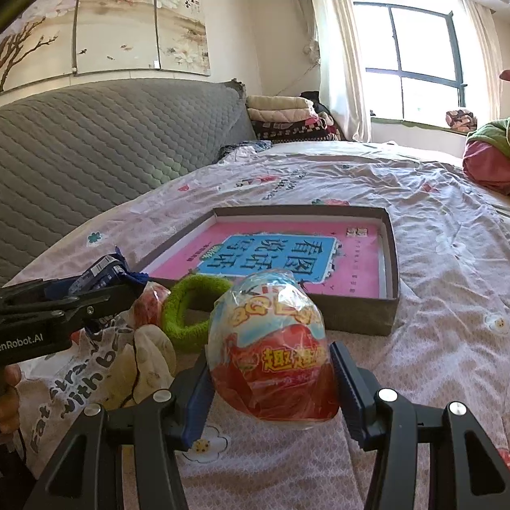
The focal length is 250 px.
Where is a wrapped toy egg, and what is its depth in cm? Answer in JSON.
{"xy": [273, 344], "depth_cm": 8.4}
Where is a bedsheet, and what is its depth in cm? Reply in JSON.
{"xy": [440, 324], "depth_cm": 18.6}
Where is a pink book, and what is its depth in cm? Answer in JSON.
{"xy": [360, 263], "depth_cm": 27.3}
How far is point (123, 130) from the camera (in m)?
0.702
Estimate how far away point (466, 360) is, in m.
0.151
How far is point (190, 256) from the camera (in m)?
0.350
